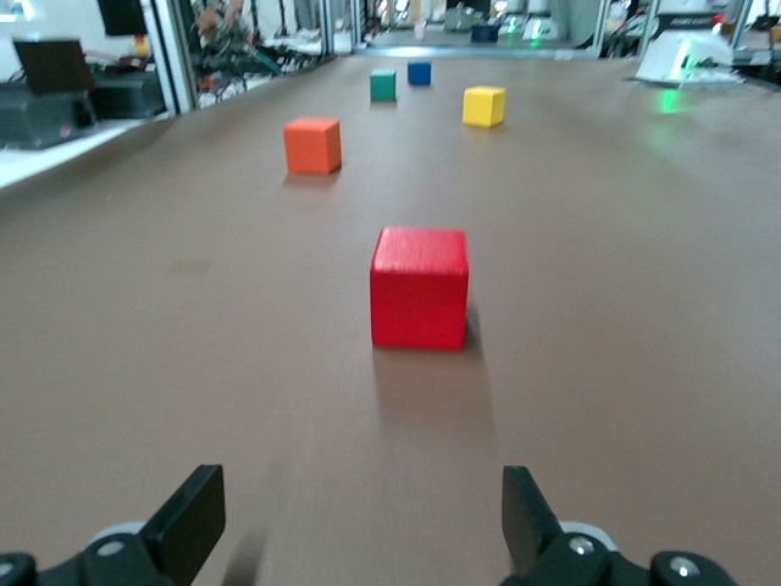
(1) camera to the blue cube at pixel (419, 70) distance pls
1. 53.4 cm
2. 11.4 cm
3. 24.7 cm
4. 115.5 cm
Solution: 4
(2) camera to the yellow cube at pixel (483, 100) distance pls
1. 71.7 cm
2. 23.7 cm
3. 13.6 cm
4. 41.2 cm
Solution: 1
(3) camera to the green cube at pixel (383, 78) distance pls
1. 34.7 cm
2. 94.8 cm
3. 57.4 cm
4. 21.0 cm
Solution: 2
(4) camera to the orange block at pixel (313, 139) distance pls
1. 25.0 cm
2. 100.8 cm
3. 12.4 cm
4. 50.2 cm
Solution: 4
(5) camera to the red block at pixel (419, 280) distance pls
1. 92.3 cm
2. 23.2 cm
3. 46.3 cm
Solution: 2
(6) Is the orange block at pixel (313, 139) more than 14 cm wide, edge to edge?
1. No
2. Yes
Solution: 1
